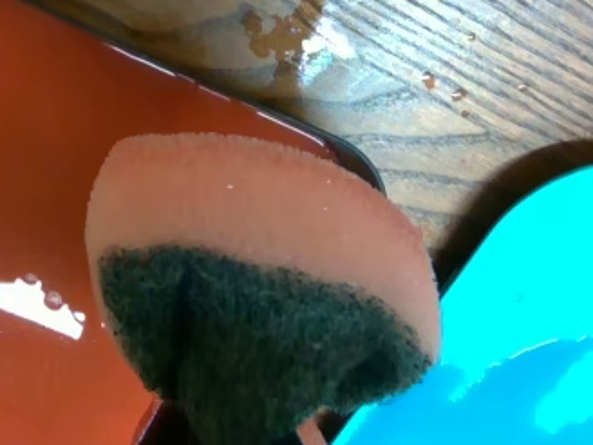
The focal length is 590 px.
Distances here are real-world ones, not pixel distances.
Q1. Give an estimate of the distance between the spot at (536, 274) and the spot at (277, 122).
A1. 11.4 centimetres

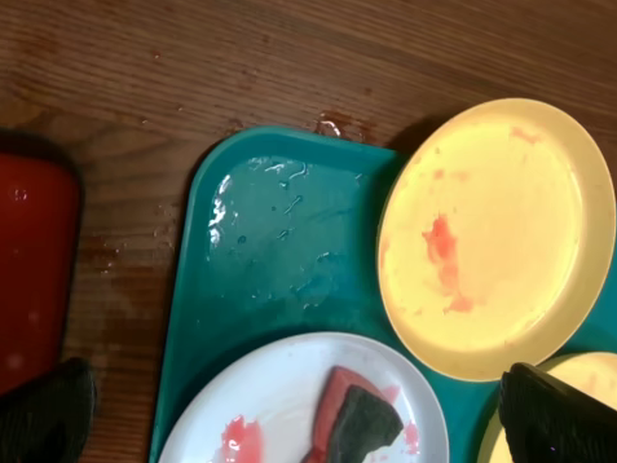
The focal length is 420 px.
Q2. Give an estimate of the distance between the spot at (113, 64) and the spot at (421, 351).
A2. 25.0 centimetres

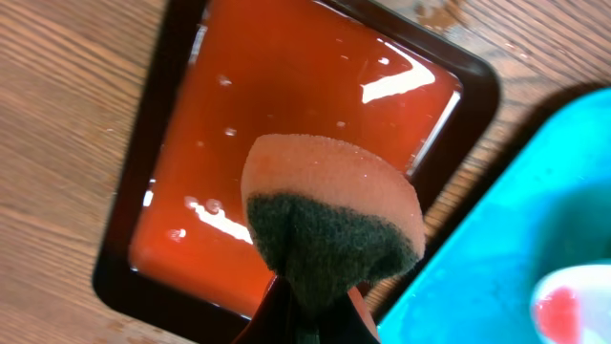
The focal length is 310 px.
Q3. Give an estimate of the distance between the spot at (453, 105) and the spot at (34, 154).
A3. 31.5 centimetres

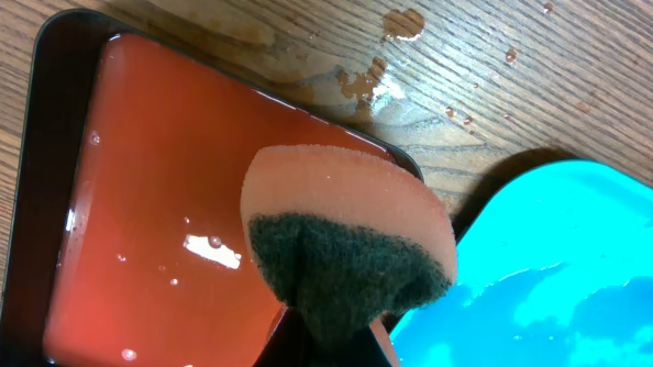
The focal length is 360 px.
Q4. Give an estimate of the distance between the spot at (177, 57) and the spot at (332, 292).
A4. 16.7 centimetres

